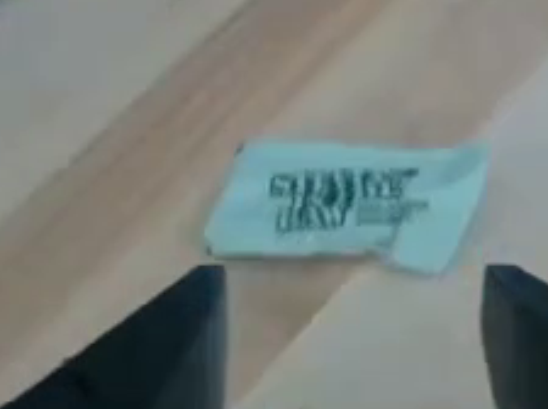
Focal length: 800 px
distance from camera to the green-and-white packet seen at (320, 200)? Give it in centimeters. 17.5 centimeters
